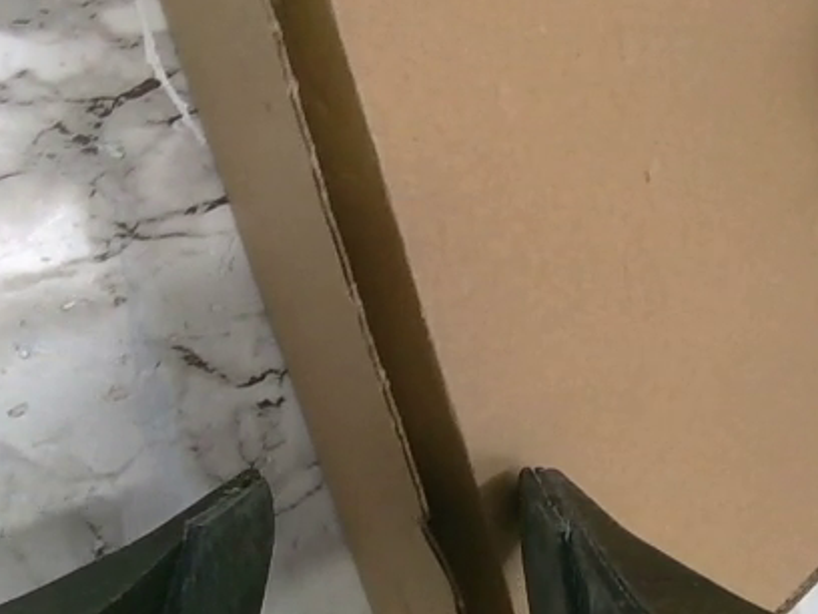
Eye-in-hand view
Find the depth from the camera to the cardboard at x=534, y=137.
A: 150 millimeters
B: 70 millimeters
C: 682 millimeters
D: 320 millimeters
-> A: 150 millimeters
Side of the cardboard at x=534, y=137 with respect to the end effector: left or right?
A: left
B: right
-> B: right
